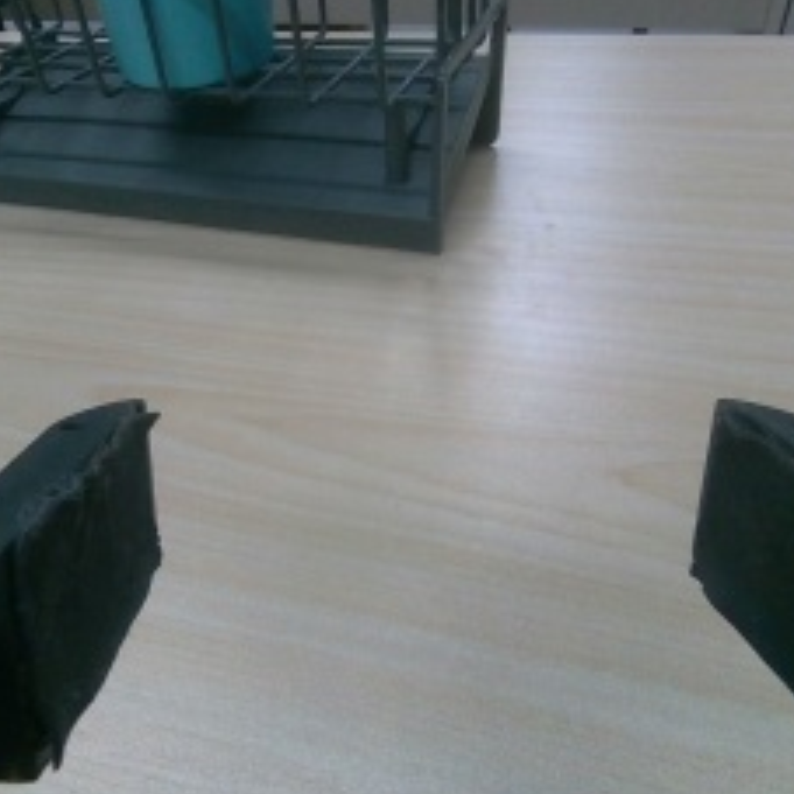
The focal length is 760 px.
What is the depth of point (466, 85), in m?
0.28
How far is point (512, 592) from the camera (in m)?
0.16
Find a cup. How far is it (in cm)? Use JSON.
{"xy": [187, 26], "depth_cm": 25.7}
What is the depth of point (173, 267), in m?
0.27
